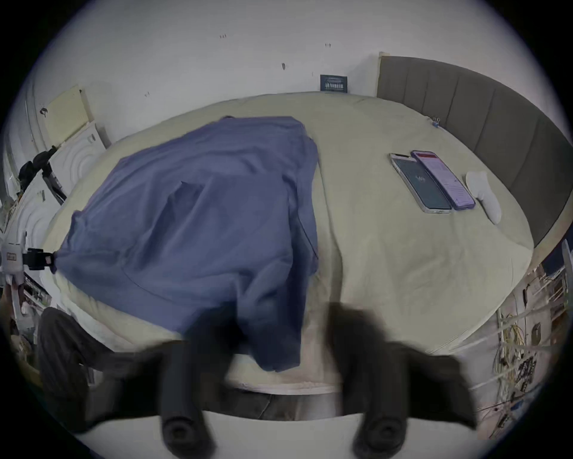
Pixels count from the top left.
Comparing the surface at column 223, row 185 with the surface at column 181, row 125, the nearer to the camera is the surface at column 223, row 185.
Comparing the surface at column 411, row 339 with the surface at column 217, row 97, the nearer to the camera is the surface at column 411, row 339.
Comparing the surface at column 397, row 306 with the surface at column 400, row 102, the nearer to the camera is the surface at column 397, row 306.
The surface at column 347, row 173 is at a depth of 232 millimetres.
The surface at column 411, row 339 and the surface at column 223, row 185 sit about 328 millimetres from each other.
